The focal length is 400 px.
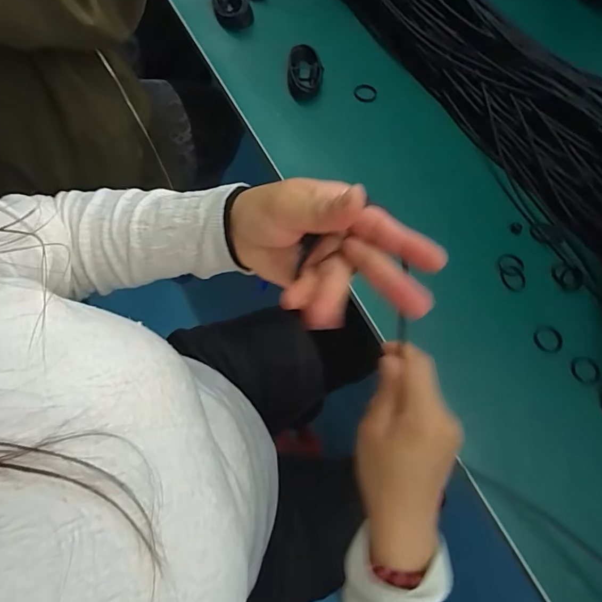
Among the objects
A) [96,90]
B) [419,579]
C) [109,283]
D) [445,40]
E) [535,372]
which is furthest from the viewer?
[96,90]

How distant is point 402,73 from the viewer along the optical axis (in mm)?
480

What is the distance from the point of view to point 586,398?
0.390 m

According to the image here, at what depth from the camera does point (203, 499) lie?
0.219 m

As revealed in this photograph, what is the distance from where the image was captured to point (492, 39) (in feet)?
1.358

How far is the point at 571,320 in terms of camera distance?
410 millimetres

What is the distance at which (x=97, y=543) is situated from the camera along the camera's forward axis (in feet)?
0.611

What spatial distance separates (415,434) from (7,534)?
0.213 m

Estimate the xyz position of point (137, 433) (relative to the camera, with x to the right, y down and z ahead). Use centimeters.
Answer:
(-8.4, 6.6, 21.3)

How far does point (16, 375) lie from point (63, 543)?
76 millimetres

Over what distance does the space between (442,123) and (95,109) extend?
460 mm

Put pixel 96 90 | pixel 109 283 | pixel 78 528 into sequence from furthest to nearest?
pixel 96 90 > pixel 109 283 > pixel 78 528

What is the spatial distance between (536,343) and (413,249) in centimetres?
26.1

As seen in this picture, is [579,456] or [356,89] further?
[356,89]

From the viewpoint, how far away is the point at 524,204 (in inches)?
17.50

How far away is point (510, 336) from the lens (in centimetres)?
40.3

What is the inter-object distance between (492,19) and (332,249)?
376mm

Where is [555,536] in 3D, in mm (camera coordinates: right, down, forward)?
(213, 194, 351)

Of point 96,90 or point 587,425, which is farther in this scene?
point 96,90

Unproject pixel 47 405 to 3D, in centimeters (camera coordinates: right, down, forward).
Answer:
(-11.9, 4.8, 19.5)

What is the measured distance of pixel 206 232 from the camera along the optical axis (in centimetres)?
28.8

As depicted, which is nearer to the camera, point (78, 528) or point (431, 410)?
point (78, 528)

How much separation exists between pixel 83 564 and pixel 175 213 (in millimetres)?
211
